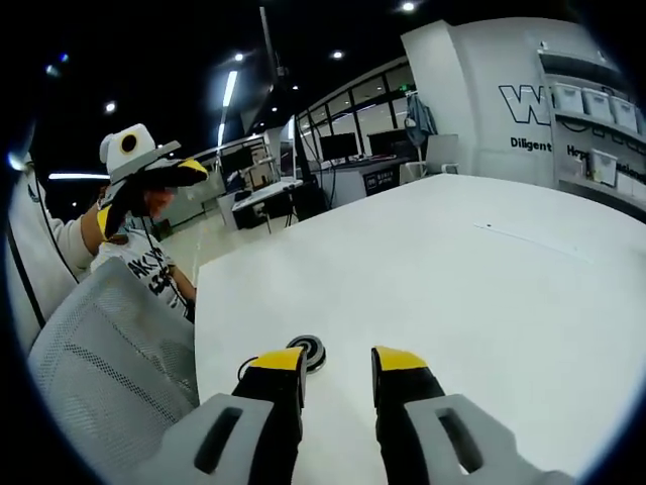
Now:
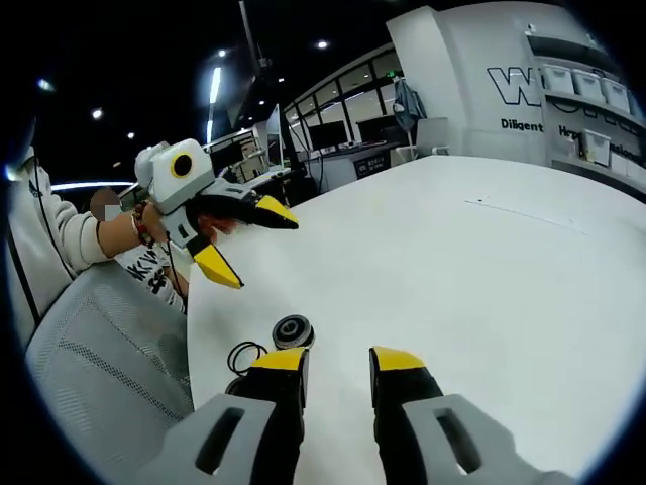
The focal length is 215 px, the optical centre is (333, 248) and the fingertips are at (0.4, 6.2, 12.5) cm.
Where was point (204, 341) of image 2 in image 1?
[214, 352]
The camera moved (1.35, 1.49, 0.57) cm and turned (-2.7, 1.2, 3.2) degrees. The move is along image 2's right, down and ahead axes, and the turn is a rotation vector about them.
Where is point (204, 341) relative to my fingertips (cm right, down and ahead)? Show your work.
In image 1: (214, 352)
Lens distortion: too large to triangulate
Estimated depth ~ 23.1 cm
Right of the camera ~ -17.3 cm
Down from the camera ~ 12.4 cm
From the fingertips = (right, down, depth) - fingertips = (-17.3, 12.4, 23.1) - (0.4, 6.2, 12.5) = (-17.7, 6.2, 10.6) cm
Would the fingertips close on that exact spot? no
